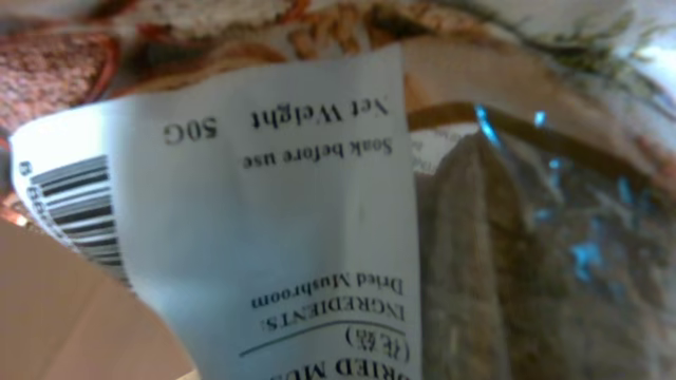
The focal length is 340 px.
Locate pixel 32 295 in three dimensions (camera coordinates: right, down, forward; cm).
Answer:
(-36.8, 12.5, 40.5)

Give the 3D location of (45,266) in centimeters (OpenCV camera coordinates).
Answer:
(-36.3, 9.3, 41.8)

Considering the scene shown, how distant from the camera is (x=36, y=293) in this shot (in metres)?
0.406

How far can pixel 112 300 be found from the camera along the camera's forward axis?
0.407 m

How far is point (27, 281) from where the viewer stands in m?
0.410

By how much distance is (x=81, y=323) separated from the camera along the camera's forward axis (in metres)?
0.396

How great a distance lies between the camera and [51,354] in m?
0.382

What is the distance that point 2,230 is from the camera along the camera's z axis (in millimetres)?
429

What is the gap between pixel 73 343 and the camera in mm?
387

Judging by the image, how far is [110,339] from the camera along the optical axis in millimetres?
389

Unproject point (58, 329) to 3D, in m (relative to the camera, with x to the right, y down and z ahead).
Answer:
(-0.326, 0.161, 0.392)

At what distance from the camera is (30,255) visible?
16.58 inches

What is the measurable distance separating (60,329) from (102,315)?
1.82 inches
